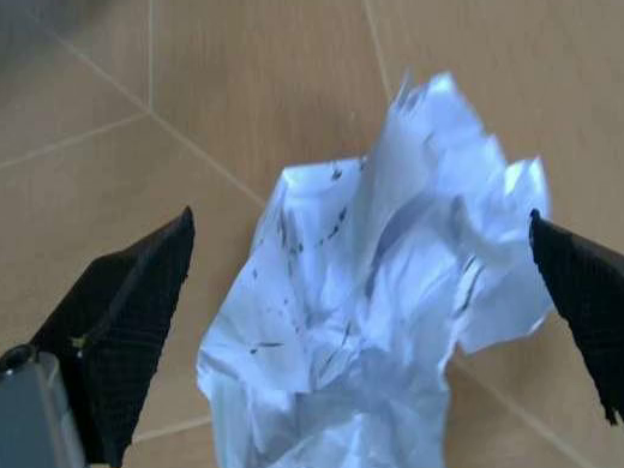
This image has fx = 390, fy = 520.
(1) If I drew a straight line from the surface at (67, 60) to the surface at (255, 154), how long would it be?
Solution: around 16.8 cm
(2) If I drew a straight line from the surface at (183, 99) to the surface at (389, 58), how long would it be?
Solution: around 13.2 cm
(3) If I drew a straight line from the surface at (57, 144) to the surface at (619, 7), how long would it be?
Solution: around 35.0 cm
